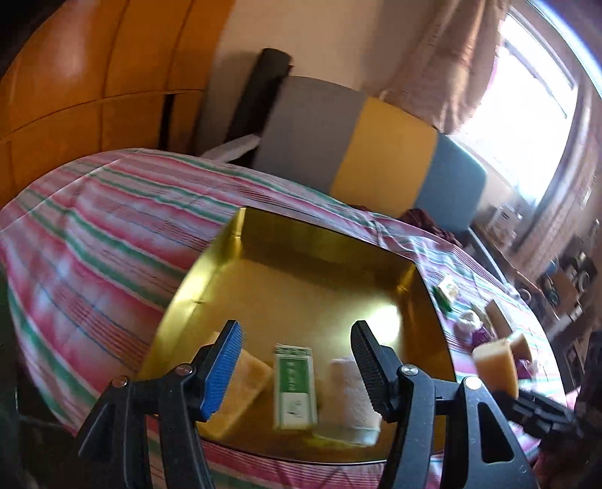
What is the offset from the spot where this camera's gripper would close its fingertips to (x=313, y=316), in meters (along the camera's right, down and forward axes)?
(0.021, 0.027, 0.133)

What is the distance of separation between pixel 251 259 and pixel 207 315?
10.6cm

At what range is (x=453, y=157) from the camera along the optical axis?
2.751 feet

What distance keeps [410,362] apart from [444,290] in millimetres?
191

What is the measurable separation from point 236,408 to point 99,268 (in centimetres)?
23.7

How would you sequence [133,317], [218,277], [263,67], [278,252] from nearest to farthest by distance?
[133,317]
[218,277]
[278,252]
[263,67]

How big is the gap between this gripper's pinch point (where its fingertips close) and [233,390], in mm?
77

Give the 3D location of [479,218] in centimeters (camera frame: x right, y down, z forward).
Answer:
(125.5, -30.1, 119.6)

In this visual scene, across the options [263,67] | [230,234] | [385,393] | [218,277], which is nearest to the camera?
[385,393]

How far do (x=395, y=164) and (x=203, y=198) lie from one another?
848 mm

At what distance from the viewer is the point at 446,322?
0.324 metres

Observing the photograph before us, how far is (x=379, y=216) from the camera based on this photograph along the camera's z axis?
0.628 metres

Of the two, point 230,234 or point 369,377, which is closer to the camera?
point 369,377

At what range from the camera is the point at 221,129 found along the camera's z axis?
1148mm

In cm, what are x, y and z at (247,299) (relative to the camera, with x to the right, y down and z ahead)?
(-5.5, 4.1, 25.4)

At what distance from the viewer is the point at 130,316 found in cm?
19.1

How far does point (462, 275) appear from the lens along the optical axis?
492mm

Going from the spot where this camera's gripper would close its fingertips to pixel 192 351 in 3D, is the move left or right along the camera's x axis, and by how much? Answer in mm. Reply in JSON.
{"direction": "left", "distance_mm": 96}

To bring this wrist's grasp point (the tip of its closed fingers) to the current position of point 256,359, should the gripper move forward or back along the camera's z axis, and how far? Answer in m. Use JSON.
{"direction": "forward", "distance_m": 0.041}

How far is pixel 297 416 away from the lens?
144mm

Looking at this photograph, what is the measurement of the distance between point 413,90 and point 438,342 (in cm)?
117.7

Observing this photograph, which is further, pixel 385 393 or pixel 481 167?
pixel 481 167

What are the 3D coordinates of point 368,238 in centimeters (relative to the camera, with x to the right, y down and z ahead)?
(14.6, -4.8, 44.7)

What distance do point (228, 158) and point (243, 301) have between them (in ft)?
1.989

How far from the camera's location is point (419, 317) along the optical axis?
0.912 ft

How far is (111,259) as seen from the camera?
0.758ft

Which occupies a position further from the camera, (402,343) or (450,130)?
(450,130)
